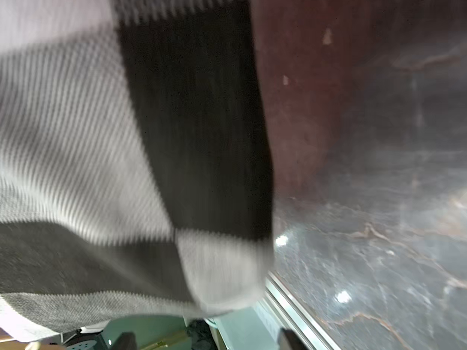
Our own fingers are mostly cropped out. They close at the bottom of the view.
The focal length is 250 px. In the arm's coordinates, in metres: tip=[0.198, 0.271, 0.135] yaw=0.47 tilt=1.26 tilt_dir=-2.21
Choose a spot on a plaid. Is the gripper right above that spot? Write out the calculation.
Plaid: pixel (17, 97)
Where the gripper would land: (449, 242)
Offset right in the picture ≈ -0.059 m
Offset up in the picture ≈ 0.068 m
Picture right, in the arm's axes = (cos(yaw), sin(yaw)) = (cos(0.47), sin(0.47)) = (0.892, 0.453)
Picture up, in the arm's axes = (-sin(yaw), cos(yaw)) = (-0.453, 0.892)
Move = offset right × picture right + offset up × picture up = -0.059 × (0.892, 0.453) + 0.068 × (-0.453, 0.892) = (-0.083, 0.034) m
Goal = tip + move = (0.198, 0.271) + (-0.083, 0.034) = (0.115, 0.305) m
Distance to move = √((-0.083)² + 0.034²) = 0.090 m
Lined up (within 0.02 m)? 0.090 ≥ 0.02, so no
